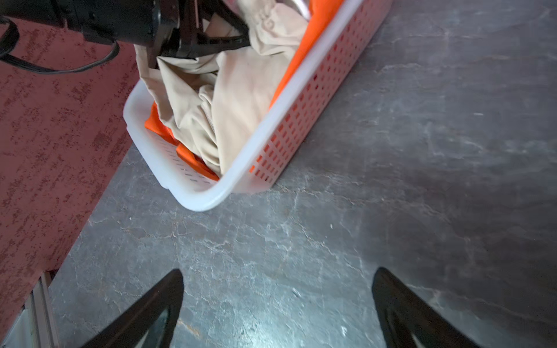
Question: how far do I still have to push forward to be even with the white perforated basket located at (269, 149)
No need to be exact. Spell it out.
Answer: Eleven centimetres.

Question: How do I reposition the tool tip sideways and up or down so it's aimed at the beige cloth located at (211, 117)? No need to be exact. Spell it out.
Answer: Six centimetres to the left / four centimetres up.

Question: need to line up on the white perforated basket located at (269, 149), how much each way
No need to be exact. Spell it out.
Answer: Zero centimetres to the left / two centimetres up.

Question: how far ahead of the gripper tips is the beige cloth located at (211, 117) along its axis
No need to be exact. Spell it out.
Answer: Fifteen centimetres.

